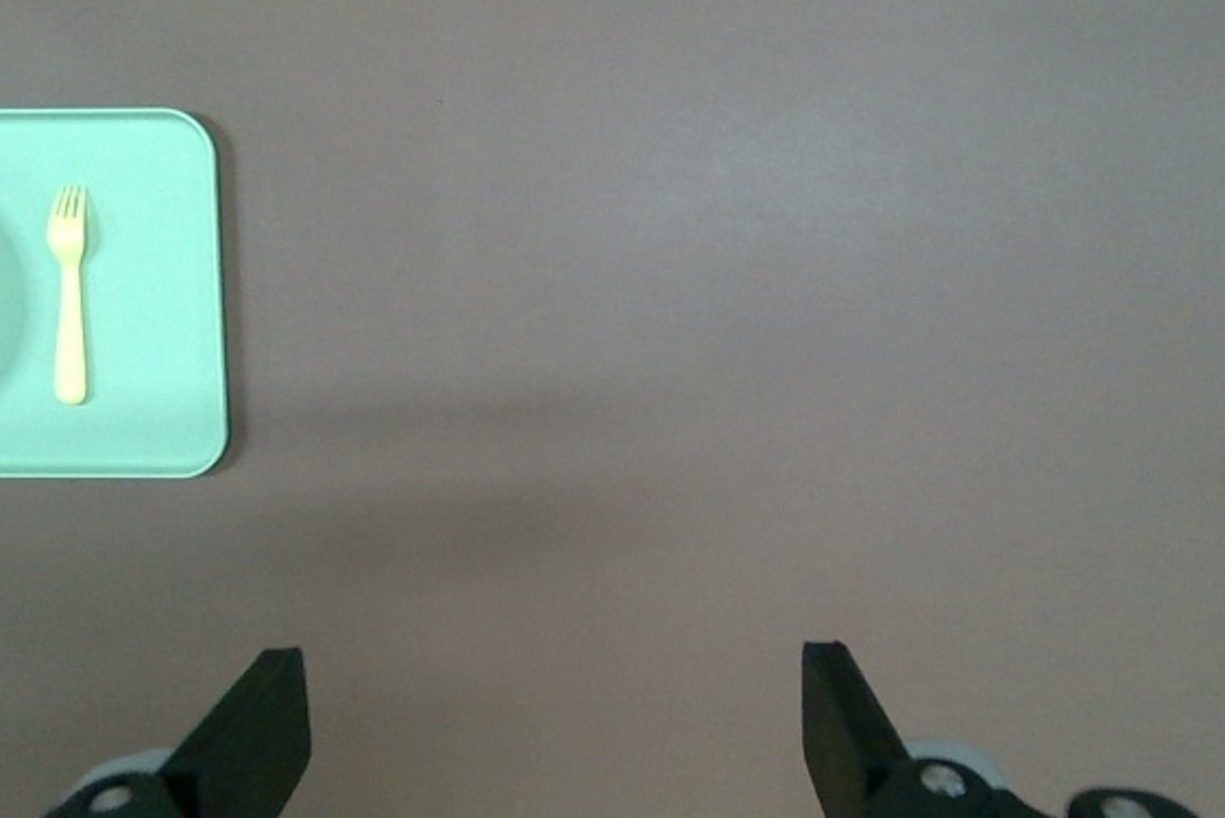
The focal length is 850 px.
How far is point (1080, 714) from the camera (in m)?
0.63
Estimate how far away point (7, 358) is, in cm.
61.4
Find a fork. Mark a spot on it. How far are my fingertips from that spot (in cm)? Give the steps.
Where the fingertips would meet: pixel (555, 657), depth ≈ 16.4 cm
Fork: pixel (68, 293), depth ≈ 60.8 cm
Ahead = object depth - fingertip depth = 60.8 - 16.4 = 44.4 cm
Right of the fingertips ≈ -38.4 cm
Down from the fingertips ≈ -10.1 cm
Distance = √(ahead² + right² + down²) = √(44.4² + (-38.4)² + (-10.1)²) = 59.6 cm
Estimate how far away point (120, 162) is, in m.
0.60
